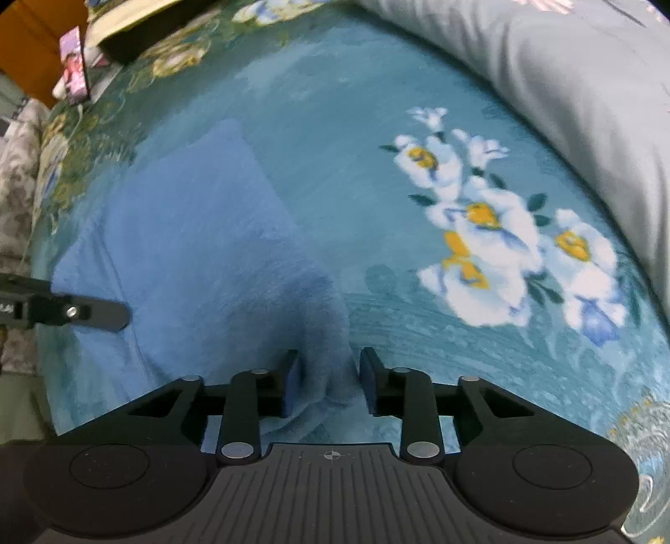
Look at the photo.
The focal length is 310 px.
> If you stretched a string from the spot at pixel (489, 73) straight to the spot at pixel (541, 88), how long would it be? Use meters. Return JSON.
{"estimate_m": 0.054}
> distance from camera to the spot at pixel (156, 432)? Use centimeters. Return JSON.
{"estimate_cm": 5.6}
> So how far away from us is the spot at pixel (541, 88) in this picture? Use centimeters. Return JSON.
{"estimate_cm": 17.4}
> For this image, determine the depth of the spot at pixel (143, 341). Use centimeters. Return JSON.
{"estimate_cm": 17.1}
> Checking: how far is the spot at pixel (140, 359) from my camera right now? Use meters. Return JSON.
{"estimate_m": 0.169}
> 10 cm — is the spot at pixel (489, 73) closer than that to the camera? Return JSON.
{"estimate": false}
